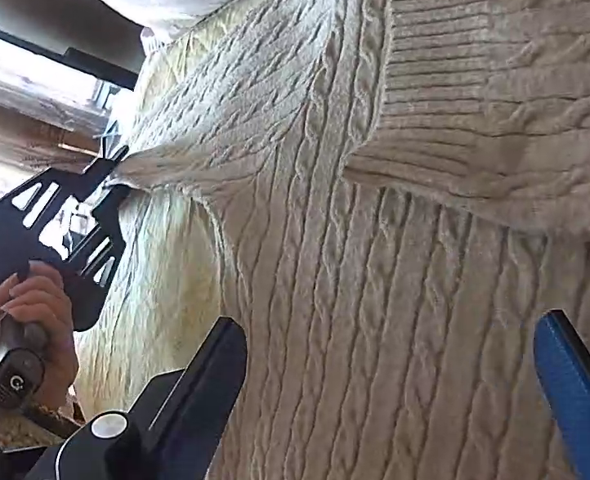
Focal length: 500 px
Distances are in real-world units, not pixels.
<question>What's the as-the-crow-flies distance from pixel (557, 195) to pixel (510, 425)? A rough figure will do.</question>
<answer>7 cm</answer>
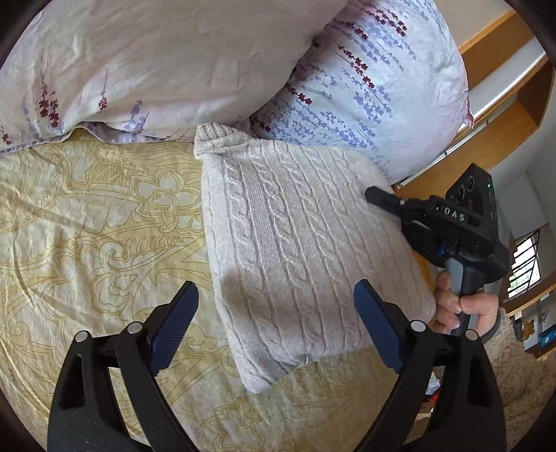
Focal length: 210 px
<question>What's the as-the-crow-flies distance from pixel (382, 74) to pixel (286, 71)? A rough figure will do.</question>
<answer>13 cm</answer>
